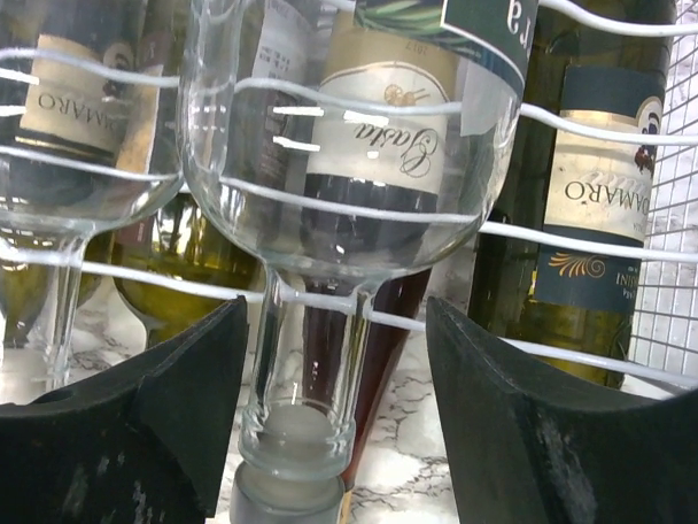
If the lens is focused on the green wine bottle located at (572, 185), should I tell the photographer to turn the focus farther or nearer to sharpen the silver cap located at (263, 498)?
nearer
If someone viewed this photo upside down, would the green wine bottle located at (572, 185) look lower than the silver cap located at (263, 498) to them?
yes
If this picture were rotated 180 degrees, would the green wine bottle located at (572, 185) end up to the right or left of the silver cap located at (263, 498)?
left
If something were placed exactly halfway between the green wine bottle located at (572, 185) and the silver cap located at (263, 498), would it appear to the right of the green wine bottle located at (572, 185)?
no
Which side of the frame should the arm head for if it wants to avoid the rack located at (674, 351): right or left?
left
A gripper starting at the camera moves straight at a fixed speed. Which of the silver cap located at (263, 498) or the green wine bottle located at (572, 185) takes more time to reach?
the green wine bottle
